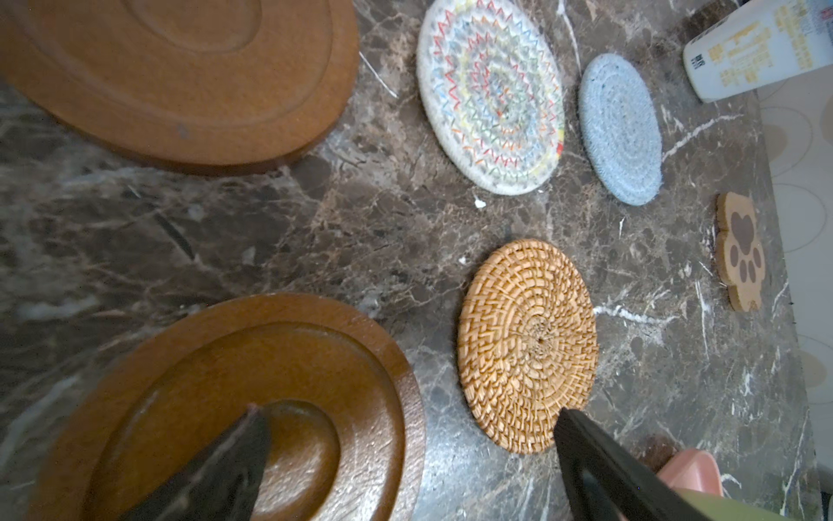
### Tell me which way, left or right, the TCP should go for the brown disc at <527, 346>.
right

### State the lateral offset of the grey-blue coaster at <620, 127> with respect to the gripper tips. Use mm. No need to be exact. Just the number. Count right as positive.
156

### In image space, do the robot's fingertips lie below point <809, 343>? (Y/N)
Y.

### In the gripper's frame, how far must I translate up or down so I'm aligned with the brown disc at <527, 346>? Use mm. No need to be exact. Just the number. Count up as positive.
-22

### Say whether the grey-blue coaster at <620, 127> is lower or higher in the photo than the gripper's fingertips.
Higher.

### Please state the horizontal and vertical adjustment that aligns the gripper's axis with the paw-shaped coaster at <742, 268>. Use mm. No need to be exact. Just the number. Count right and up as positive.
(353, -58)

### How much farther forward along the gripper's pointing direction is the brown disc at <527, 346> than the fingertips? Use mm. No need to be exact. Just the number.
60

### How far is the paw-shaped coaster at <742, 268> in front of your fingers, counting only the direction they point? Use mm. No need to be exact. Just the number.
208

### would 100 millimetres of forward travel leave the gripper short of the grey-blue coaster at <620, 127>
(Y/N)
Y.

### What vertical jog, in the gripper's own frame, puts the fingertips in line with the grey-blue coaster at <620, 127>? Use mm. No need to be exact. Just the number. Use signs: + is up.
73

